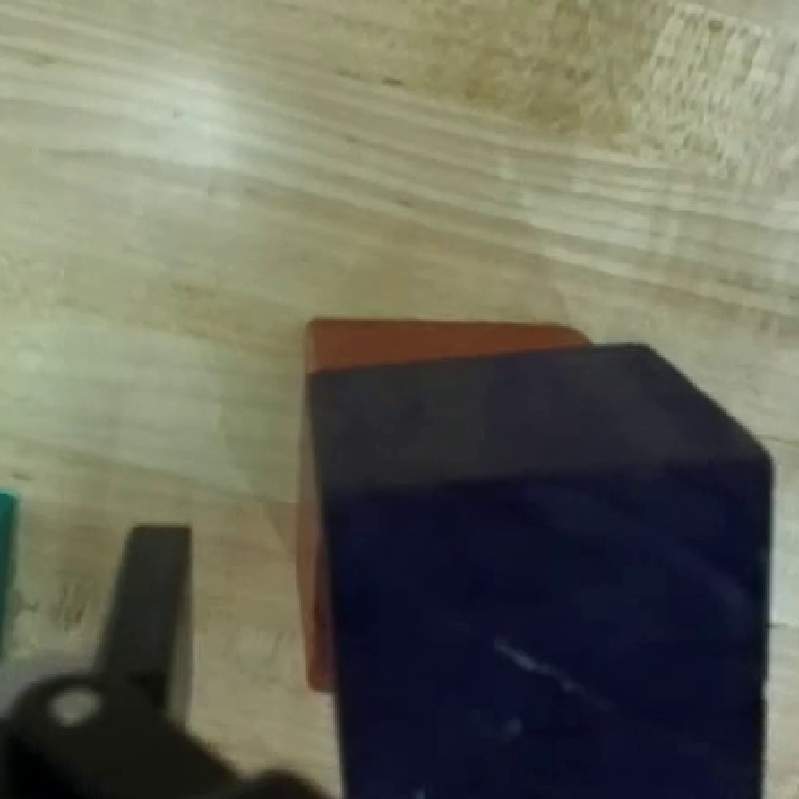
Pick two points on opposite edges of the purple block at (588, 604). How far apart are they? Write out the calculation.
Physical size ≈ 4.9 cm
Edges: (323, 612), (769, 599)
Size in pixels = √((769 − 323)² + (612 − 599)²) = 446 px
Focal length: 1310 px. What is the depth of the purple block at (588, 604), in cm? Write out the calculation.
Distance = focal length × physical size / size in pixels = 1310 × 4.9 / 446 = 14.4 cm
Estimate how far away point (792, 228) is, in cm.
23.4
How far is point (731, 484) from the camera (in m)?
0.142
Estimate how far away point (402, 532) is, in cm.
14.3
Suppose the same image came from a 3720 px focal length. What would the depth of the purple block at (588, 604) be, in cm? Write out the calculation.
Distance = focal length × physical size / size in pixels = 3720 × 4.9 / 446 = 40.9 cm
